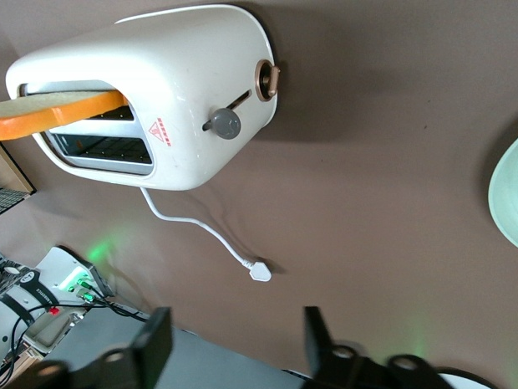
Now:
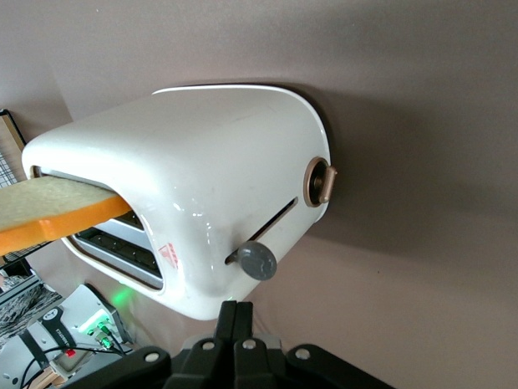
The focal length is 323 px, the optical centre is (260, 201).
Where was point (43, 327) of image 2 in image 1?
[23, 289]
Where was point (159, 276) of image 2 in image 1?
[149, 161]
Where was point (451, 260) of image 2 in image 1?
[373, 136]
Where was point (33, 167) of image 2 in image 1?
[20, 87]
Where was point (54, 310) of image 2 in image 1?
[30, 273]
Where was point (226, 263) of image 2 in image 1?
[204, 129]
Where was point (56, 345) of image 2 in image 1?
[39, 303]
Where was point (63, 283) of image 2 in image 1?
[32, 253]
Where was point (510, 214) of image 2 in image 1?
[406, 89]
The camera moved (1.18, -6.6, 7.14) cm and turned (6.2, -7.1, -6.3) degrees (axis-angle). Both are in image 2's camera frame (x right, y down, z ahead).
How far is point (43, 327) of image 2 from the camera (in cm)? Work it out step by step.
In image 1: (23, 289)
Lens distortion: small
With the camera's turn undone = (23, 289) rotated by (-6.2, 7.1, 6.3) degrees = (64, 295)
Parallax in y = 295 - 327 = -32 px
Pixels from centre = 295 - 201 = 94 px
Depth = (focal length * move down - pixels from centre * move ahead) / parallax = (323 * (-6.6) - 94 * 7.14) / (-32) = (-2131.8 - 671.16) / (-32) = -2802.96 / (-32) = 87.6 cm
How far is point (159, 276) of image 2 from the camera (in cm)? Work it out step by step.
In image 1: (149, 161)
Lens distortion: small
With the camera's turn undone = (149, 161) rotated by (-6.2, 7.1, 6.3) degrees = (196, 188)
Parallax in y = 188 - 276 = -88 px
Pixels from centre = 188 - 201 = -13 px
Depth = (focal length * move down - pixels from centre * move ahead) / parallax = (323 * (-6.6) - (-13) * 7.14) / (-88) = (-2131.8 - (-92.82)) / (-88) = -2038.98 / (-88) = 23.2 cm
